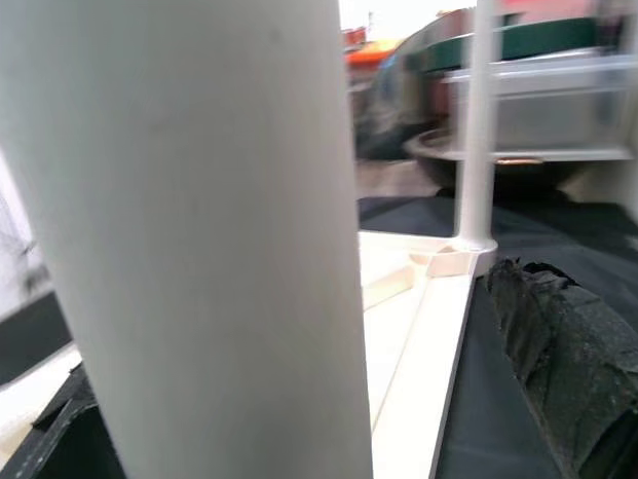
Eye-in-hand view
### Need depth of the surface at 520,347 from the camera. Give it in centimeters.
About 8.2 centimeters

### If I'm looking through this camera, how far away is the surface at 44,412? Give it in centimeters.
About 6.4 centimeters

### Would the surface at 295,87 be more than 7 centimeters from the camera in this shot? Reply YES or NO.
NO

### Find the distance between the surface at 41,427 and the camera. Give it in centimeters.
About 6.2 centimeters

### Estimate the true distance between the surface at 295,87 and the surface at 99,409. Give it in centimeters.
About 5.1 centimeters

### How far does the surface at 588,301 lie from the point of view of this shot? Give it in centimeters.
About 7.3 centimeters

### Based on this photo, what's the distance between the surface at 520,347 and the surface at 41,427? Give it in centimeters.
About 8.3 centimeters

